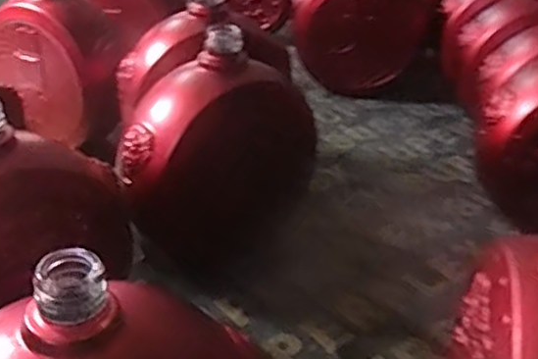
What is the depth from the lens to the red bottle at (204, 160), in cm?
46.2
